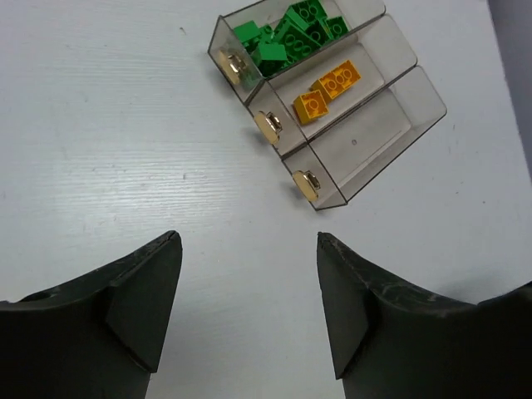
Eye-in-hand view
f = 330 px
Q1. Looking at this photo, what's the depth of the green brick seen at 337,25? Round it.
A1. 44 cm

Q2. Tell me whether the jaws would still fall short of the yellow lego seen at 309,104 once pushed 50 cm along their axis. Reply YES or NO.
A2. NO

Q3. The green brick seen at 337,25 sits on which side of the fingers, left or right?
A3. right

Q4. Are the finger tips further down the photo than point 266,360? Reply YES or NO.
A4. NO

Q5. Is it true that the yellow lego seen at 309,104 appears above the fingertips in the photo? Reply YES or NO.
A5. YES

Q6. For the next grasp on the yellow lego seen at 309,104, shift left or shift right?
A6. right

